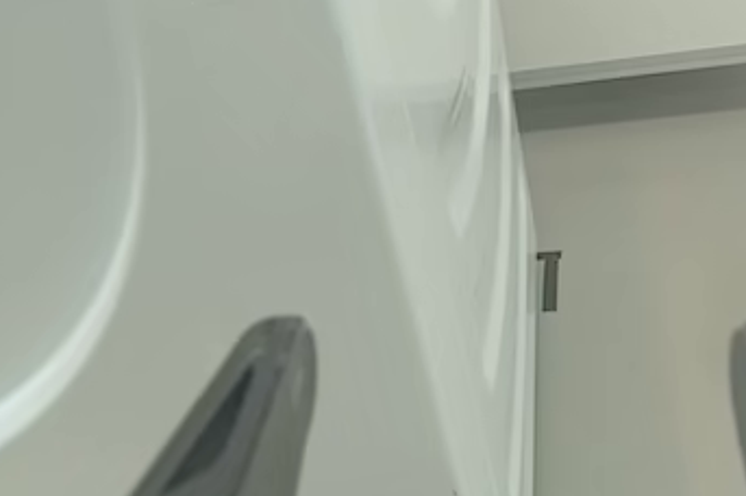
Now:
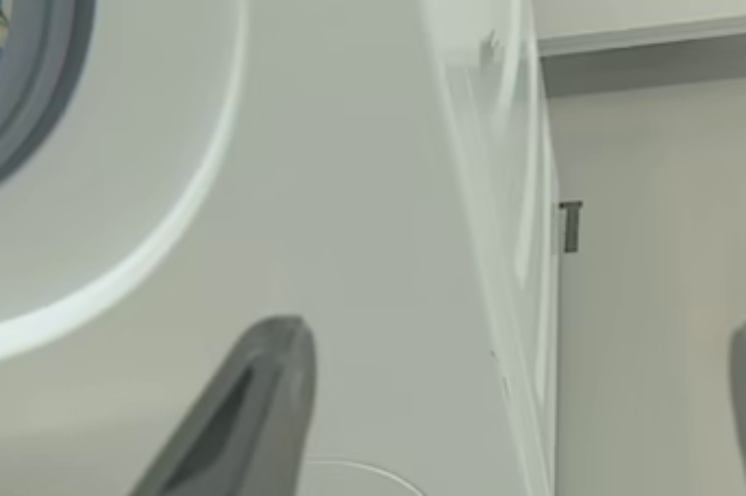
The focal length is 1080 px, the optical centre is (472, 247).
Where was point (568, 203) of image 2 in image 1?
[546, 253]
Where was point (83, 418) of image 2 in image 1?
out of view
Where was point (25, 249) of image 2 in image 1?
out of view
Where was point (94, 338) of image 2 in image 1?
out of view
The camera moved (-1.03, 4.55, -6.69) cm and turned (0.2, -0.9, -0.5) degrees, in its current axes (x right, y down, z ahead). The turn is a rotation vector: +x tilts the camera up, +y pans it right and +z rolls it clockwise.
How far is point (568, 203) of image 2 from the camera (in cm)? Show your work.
Match in image 1: (546, 253)
Lens distortion: small
Without the rotation = (546, 253) rotated by (-0.2, 0.9, 0.5) degrees = (563, 258)
Shift in y = 258 − 203 = 55 px
Pixels from centre = 258 − 247 = 11 px
Depth = (focal length × move down − pixels from centre × move ahead) / shift = (1080 × 4.55 − 11 × (-6.69)) / 55 = (4914 − (-73.59)) / 55 = 4987.59 / 55 = 90.7 cm
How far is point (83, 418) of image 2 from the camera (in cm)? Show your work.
Match in image 1: out of view, so can't triangulate
Estimated depth ≈ 50.4 cm
